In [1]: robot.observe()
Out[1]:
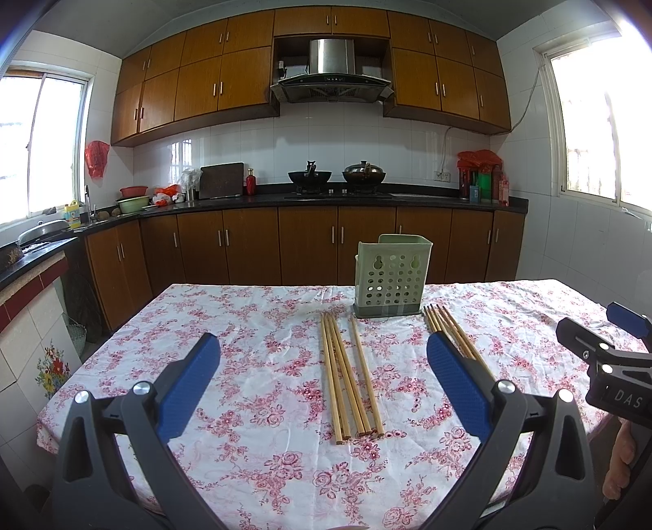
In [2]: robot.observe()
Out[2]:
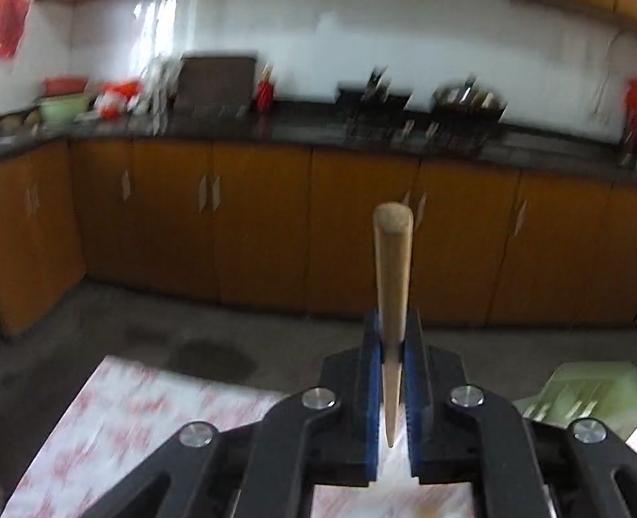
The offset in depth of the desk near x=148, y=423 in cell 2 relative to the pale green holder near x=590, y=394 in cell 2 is four inches.
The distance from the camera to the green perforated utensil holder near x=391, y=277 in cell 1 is sixteen inches.
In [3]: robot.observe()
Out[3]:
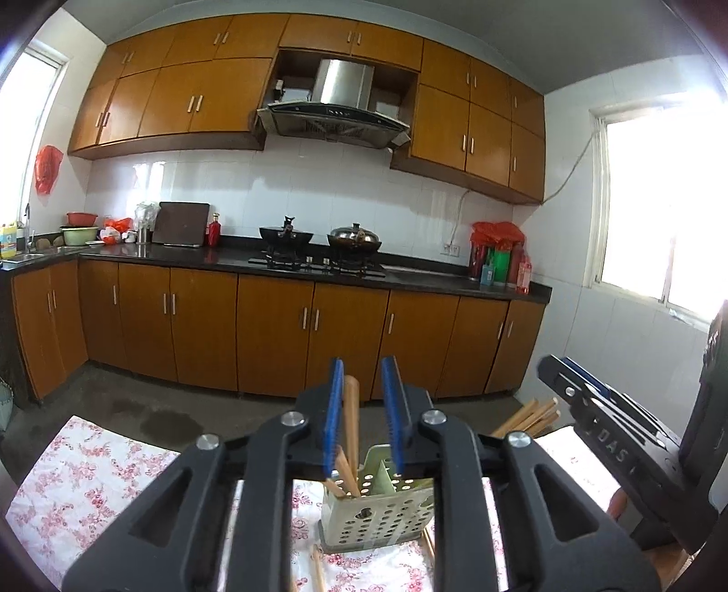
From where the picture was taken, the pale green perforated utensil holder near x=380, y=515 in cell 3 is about eight inches away.
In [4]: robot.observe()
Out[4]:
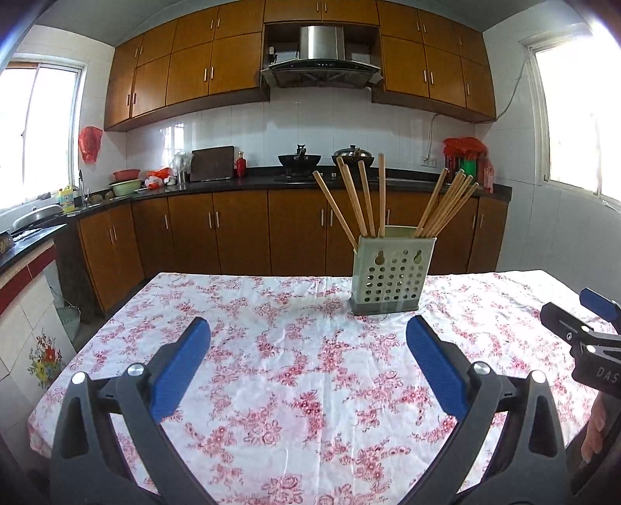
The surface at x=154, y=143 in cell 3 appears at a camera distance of forty-seven inches.
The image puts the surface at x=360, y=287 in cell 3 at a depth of fifty-two inches.
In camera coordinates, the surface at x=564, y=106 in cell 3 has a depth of fifty inches.
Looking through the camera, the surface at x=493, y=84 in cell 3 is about fifty-three inches away.
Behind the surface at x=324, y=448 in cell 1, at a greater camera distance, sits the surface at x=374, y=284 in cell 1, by nine inches.
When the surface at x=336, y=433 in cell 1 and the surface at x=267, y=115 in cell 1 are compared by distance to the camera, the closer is the surface at x=336, y=433 in cell 1.
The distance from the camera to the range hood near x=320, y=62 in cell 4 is forty-seven inches.
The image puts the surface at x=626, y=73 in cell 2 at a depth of fifty-four inches.
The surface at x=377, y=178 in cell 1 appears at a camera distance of sixty-three inches.
